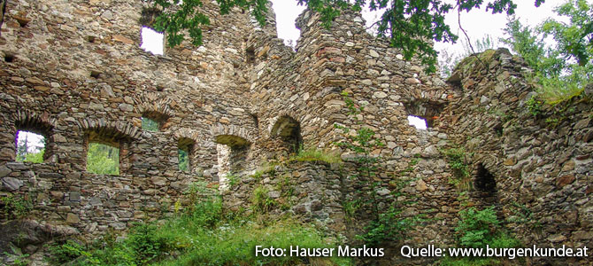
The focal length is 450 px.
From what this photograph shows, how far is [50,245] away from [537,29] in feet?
53.3

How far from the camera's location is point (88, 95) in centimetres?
883

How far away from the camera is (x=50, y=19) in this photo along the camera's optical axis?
9047 millimetres

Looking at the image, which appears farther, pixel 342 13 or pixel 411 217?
pixel 342 13

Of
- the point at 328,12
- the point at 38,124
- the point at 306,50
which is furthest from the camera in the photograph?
the point at 306,50

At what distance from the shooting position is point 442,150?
9.23 metres

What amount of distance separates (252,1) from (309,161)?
111 inches

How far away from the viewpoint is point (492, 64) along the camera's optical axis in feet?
28.8

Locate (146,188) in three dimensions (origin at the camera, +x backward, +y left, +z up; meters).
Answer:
(-8.72, 2.91, -1.07)

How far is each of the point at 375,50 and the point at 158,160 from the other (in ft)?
16.9

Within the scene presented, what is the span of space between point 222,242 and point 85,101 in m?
4.24

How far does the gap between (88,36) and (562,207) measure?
9.33 m

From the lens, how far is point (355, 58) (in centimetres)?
959

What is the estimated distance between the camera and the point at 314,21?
1005cm

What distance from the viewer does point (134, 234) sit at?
7.86 meters

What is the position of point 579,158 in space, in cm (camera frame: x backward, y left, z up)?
(-664, -418, -37)

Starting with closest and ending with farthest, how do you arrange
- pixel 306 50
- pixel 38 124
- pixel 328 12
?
pixel 328 12 < pixel 38 124 < pixel 306 50

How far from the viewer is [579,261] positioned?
21.0ft

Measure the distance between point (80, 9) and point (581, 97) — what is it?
9594mm

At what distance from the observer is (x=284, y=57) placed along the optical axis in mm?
10797

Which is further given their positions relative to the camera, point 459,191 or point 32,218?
point 459,191

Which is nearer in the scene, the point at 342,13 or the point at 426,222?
the point at 426,222

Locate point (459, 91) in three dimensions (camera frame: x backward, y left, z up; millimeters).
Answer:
(-9805, -3567, 899)
